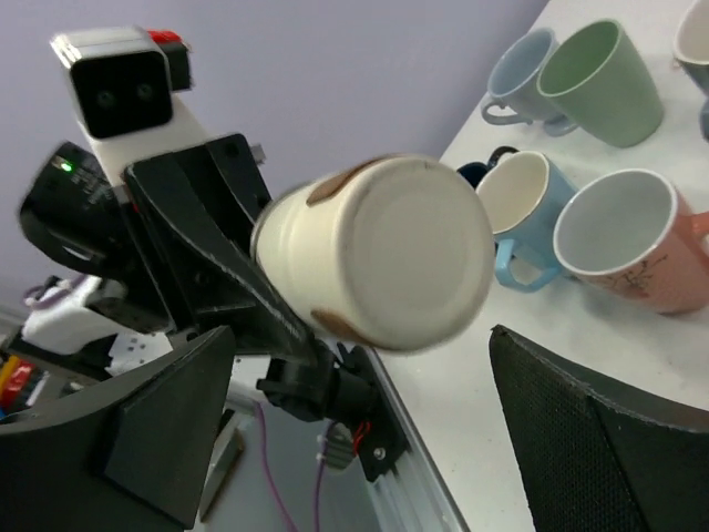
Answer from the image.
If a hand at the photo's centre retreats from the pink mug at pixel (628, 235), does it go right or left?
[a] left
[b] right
a
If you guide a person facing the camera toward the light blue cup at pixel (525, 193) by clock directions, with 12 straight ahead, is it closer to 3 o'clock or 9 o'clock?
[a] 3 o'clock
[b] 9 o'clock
b
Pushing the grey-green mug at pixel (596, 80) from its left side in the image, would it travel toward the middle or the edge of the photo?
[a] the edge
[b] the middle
a
